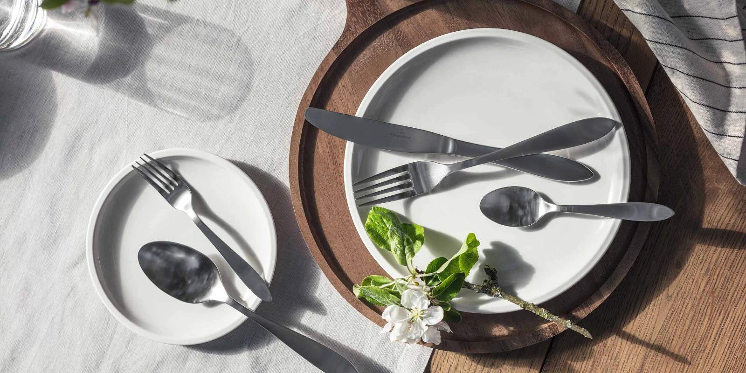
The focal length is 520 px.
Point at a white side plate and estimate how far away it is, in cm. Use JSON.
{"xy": [501, 118], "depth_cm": 42.2}
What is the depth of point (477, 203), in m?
0.428
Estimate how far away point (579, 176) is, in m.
0.409
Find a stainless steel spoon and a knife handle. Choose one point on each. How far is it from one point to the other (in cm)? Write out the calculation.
Stainless steel spoon: pixel (537, 207), depth ≈ 41.5 cm
Knife handle: pixel (531, 162), depth ≈ 41.0 cm
Offset across the image ≈ 3.6 cm
Depth offset = 41.5 - 41.0 = 0.5 cm
Total distance = √(offset across the image² + depth offset²) = √(3.6² + 0.5²) = 3.6 cm
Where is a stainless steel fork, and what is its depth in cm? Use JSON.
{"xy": [437, 171], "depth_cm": 41.6}
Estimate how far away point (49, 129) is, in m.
0.484
